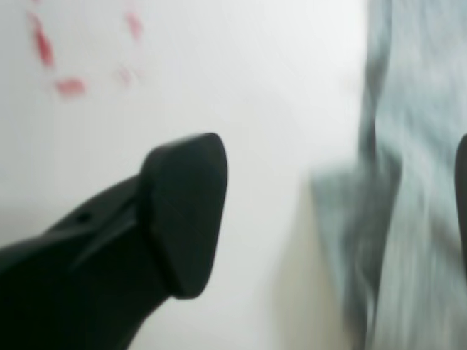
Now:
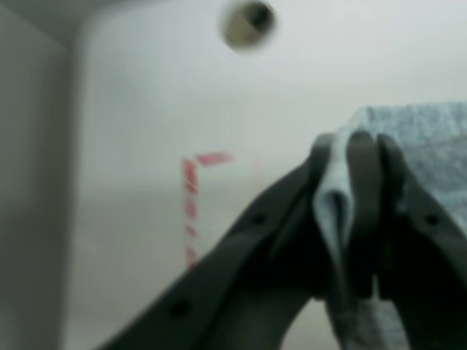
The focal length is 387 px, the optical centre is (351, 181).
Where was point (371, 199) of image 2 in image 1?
moved
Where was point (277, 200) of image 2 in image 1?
on the gripper
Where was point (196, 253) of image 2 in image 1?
[51, 42]
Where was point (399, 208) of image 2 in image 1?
on the gripper
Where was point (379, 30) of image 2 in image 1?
out of view
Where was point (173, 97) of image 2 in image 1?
out of view
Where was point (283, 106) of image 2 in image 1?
out of view
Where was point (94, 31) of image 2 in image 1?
out of view
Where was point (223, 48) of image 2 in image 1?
out of view
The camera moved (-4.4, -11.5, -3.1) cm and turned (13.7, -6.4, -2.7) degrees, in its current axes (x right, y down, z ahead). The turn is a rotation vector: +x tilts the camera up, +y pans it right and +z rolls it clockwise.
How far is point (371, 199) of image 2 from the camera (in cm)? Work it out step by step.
Match in image 1: it moved, so can't triangulate
Depth by eye ~ 9.3 cm
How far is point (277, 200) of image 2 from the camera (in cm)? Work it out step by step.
Match in image 1: it moves with the camera, so can't triangulate
Depth by eye ~ 9.3 cm
